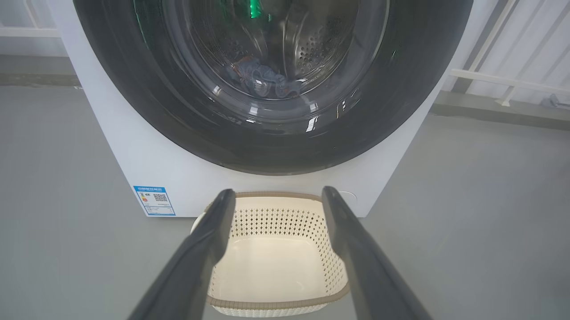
[request] Quick one: depth of the spot at x=237, y=136? (Unit: inches) Digits only.
[reply] 14.0
[request] Along the viewing direction, how far away is the spot at x=234, y=256? (Unit: inches) Digits only.
[reply] 19.3
[request] From the viewpoint of this shot, is the spot at x=486, y=110 under 26 inches away? Write 1 for yes and 0 for no.
[reply] 0
